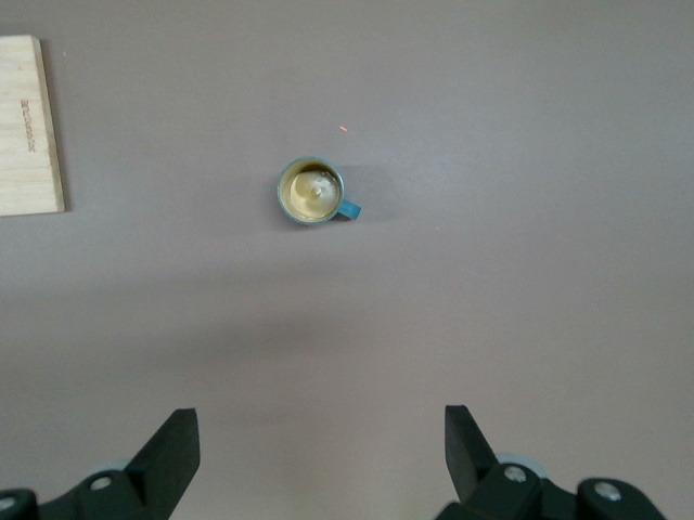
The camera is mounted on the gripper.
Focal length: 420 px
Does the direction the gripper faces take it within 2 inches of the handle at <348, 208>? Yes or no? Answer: no
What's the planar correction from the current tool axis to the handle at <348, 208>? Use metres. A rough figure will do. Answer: right: 0.01 metres; up: 0.08 metres
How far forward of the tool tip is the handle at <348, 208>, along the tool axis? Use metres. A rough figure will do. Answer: 0.42 metres
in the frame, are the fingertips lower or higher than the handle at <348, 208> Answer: lower
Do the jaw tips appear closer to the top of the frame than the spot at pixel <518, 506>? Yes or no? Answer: yes
